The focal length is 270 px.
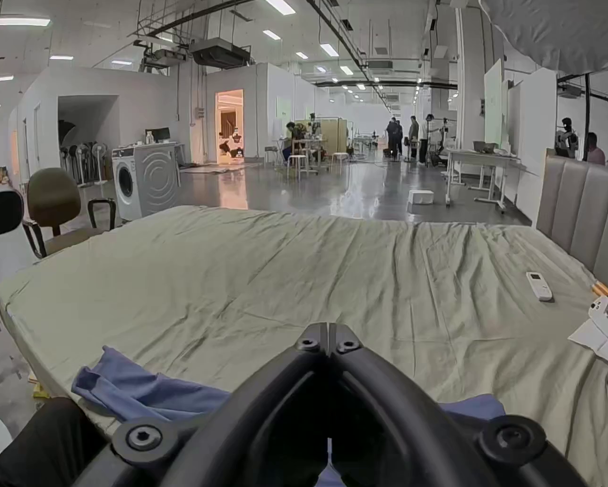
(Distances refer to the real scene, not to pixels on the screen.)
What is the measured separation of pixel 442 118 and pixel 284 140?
4.570 m

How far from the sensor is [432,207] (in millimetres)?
3095

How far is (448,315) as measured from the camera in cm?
53.4

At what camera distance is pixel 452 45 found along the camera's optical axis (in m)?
5.169

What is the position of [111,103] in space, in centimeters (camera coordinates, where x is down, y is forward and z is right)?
(-358.8, 550.7, -544.6)

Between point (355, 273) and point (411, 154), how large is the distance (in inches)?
291.21

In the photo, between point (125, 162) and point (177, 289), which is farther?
point (125, 162)

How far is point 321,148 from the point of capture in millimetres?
6856

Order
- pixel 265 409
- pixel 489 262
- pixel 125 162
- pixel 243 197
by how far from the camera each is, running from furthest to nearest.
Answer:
pixel 243 197 > pixel 125 162 > pixel 489 262 > pixel 265 409

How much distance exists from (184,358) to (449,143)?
7.597 metres

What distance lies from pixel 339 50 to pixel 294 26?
1.588m

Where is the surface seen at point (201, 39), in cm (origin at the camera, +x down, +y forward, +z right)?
(-585.7, 605.3, -322.5)

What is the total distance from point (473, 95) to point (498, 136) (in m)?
2.345

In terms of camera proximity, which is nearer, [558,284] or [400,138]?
[558,284]

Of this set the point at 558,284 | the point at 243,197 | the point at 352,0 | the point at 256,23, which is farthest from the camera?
the point at 256,23

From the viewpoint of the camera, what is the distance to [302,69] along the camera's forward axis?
722.5 centimetres

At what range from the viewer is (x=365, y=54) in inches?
269.36

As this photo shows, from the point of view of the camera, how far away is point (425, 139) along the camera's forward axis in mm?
6624

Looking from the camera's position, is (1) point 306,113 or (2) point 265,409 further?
(1) point 306,113

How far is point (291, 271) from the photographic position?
0.765 metres

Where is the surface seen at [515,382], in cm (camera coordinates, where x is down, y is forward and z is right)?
(25.6, 33.1, 35.4)

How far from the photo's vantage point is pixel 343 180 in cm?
506.4

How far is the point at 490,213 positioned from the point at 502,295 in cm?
290.2
